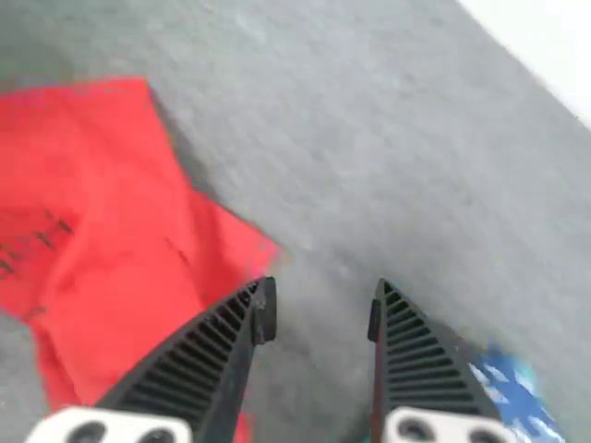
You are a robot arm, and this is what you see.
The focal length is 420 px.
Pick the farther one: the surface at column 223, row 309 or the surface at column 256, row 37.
The surface at column 256, row 37 is more distant.
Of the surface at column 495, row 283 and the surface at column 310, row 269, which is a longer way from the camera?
It would be the surface at column 495, row 283.
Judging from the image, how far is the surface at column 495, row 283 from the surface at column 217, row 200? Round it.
Straight line: 23cm.
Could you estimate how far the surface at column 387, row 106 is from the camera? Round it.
I'd say 33cm.
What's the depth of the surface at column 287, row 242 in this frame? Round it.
Its depth is about 29cm.
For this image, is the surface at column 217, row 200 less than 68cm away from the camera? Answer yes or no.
Yes.
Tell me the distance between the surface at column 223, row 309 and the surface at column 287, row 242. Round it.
Just about 17cm.
